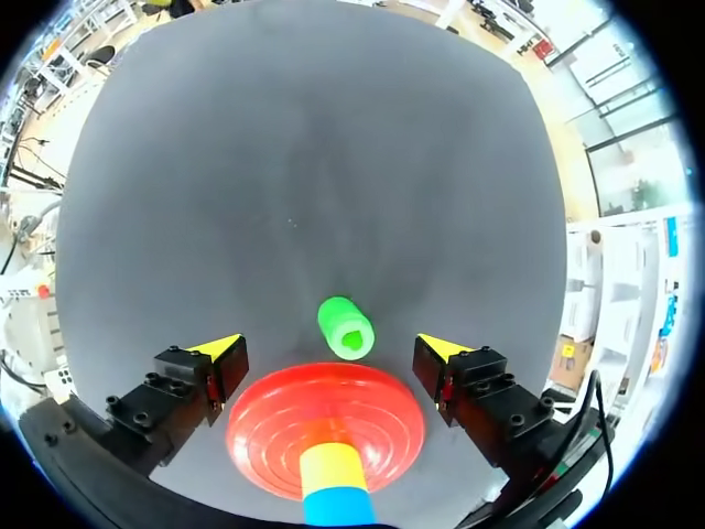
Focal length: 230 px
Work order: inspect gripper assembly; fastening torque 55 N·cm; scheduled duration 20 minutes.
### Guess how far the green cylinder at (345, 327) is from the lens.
0.109 m

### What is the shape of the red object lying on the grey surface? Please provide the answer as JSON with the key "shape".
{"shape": "round"}

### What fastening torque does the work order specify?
55 N·cm

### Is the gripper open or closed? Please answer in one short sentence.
The gripper is open.

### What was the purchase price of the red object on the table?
The photo cannot show this.

